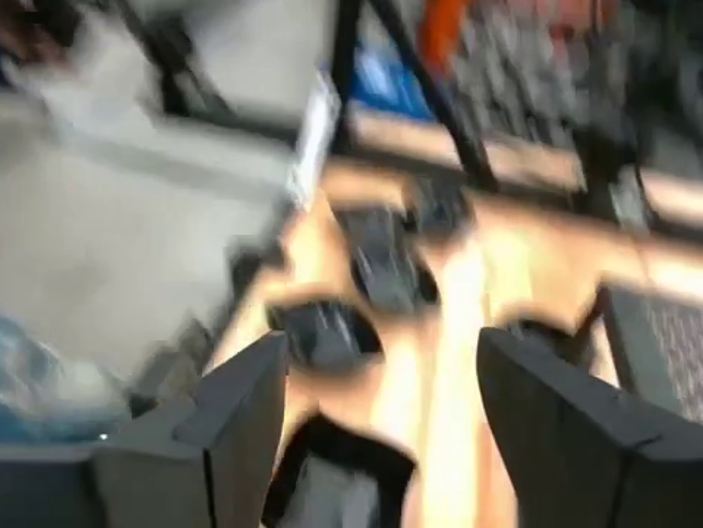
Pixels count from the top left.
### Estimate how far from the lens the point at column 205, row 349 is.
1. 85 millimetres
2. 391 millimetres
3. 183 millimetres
2

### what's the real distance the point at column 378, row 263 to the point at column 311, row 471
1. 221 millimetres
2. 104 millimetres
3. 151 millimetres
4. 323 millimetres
1

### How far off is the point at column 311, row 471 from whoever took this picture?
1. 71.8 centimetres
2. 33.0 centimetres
2

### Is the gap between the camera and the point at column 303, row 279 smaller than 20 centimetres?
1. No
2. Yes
1

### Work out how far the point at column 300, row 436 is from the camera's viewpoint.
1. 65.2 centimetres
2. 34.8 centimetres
2

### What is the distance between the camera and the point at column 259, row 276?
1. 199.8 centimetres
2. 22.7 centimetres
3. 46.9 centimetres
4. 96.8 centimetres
3

